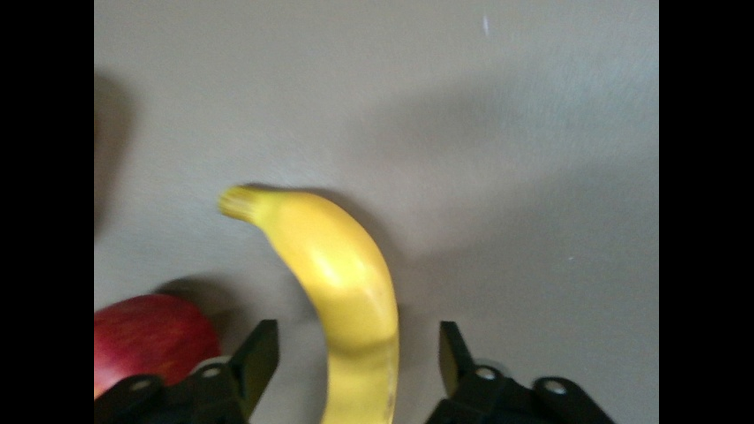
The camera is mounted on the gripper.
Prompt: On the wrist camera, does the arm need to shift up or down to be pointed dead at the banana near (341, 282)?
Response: up

